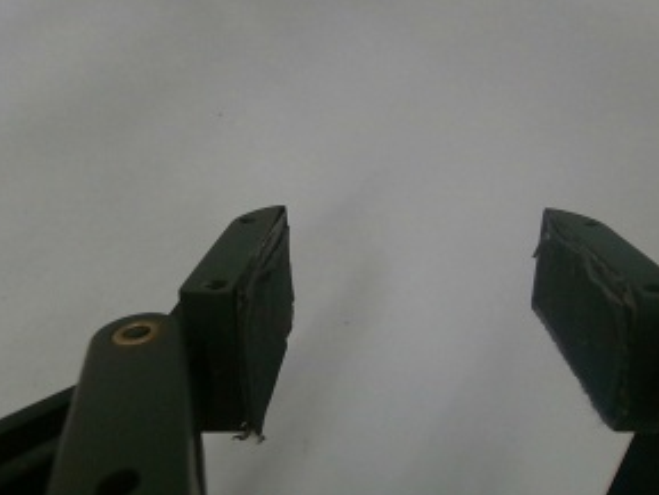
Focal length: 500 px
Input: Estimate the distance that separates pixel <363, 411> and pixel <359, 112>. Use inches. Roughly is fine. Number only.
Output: 4
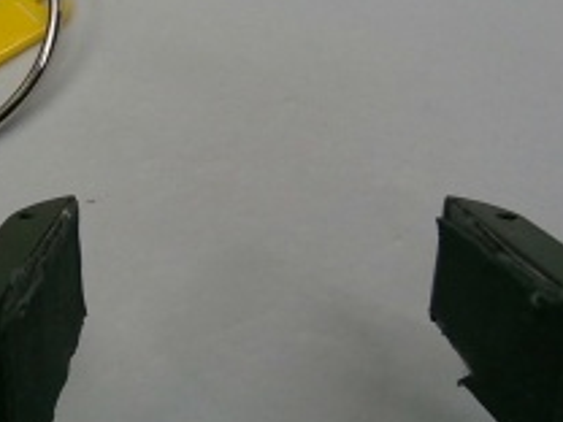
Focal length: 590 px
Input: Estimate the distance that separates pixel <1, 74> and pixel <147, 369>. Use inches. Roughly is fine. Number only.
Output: 4
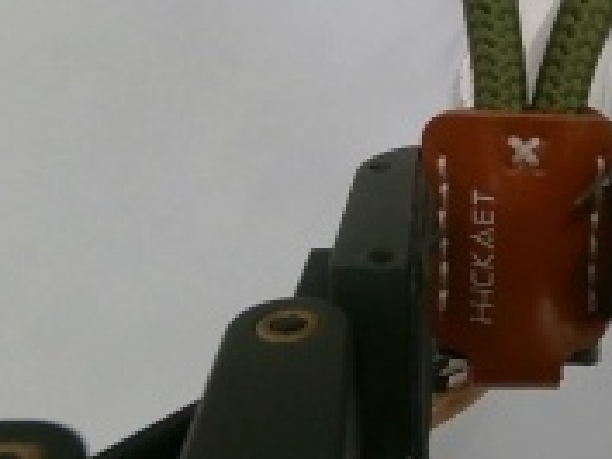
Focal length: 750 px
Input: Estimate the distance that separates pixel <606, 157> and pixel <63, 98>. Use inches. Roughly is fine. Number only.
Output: 10
